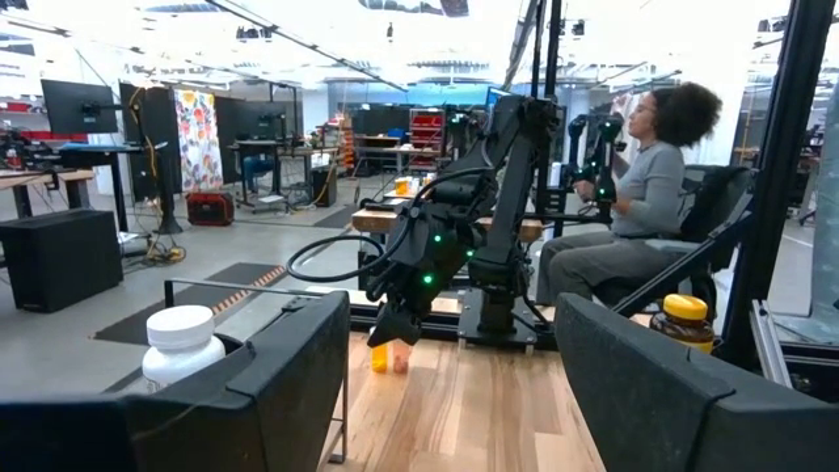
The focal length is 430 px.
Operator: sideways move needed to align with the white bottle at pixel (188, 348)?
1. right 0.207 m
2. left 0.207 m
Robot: 2
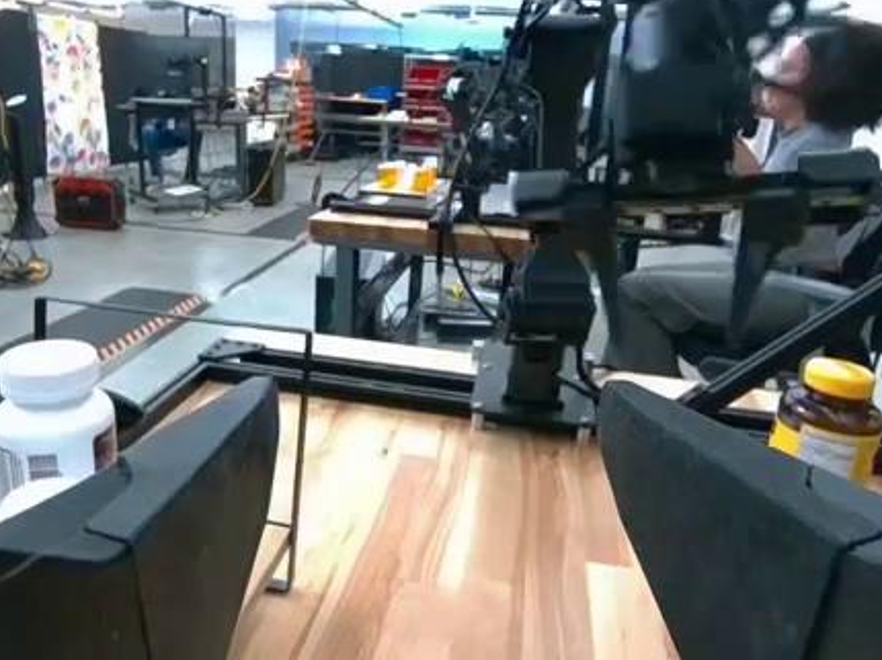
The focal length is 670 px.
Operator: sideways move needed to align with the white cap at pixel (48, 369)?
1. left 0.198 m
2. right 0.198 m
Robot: 1
